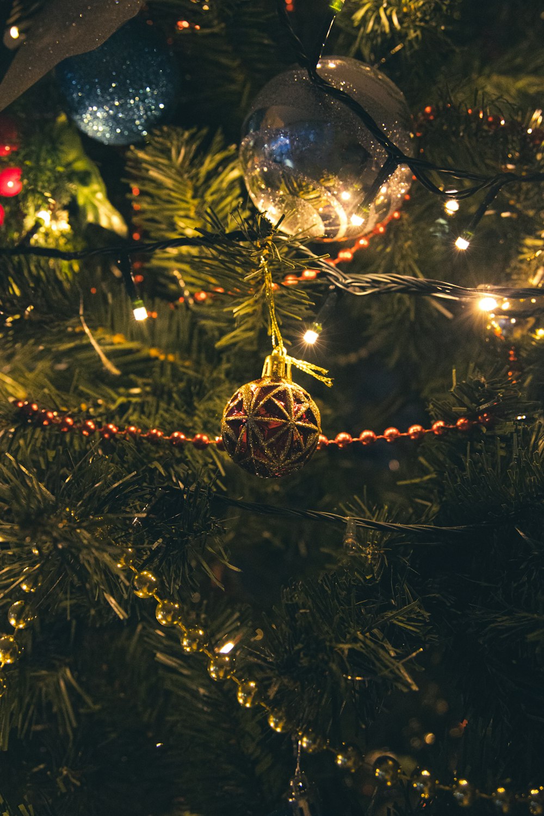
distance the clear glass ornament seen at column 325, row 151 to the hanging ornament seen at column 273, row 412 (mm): 100
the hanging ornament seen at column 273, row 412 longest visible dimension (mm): 80
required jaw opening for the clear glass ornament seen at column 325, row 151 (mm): 70
